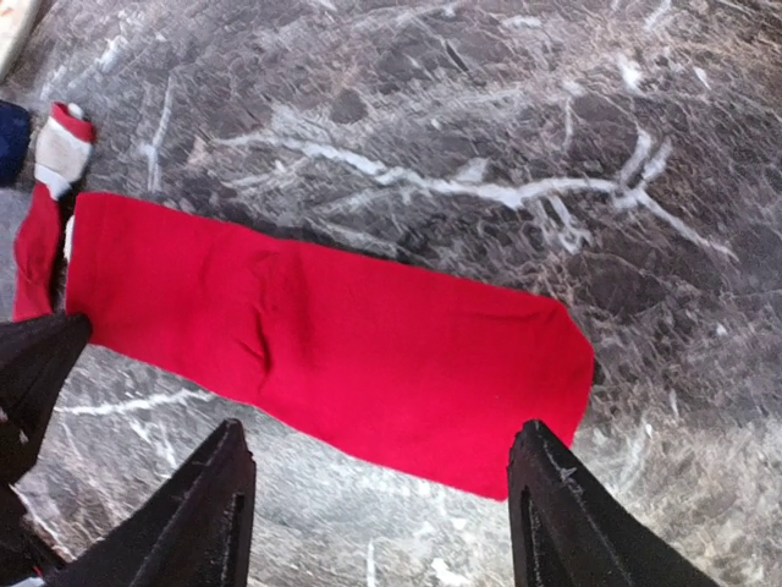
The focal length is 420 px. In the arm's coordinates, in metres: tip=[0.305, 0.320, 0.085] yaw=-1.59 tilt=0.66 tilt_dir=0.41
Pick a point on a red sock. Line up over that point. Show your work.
Red sock: pixel (417, 369)
Spot straight below the gripper: (445, 376)
Error right in the picture: about -0.010 m
Error up in the picture: about 0.002 m
Picture right, in the arm's axes = (cos(yaw), sin(yaw)) = (cos(-1.59), sin(-1.59)) = (-0.019, -1.000)
Picture up, in the arm's axes = (-sin(yaw), cos(yaw)) = (1.000, -0.019)
Move = error right * picture right + error up * picture up = -0.010 * (-0.019, -1.000) + 0.002 * (1.000, -0.019) = (0.002, 0.010) m
Target = tip + move = (0.305, 0.320) + (0.002, 0.010) = (0.307, 0.330) m
Length of the move = sqrt(0.002^2 + 0.010^2) = 0.010 m
Already lined up (within 0.02 m)? 0.010 < 0.02, so yes
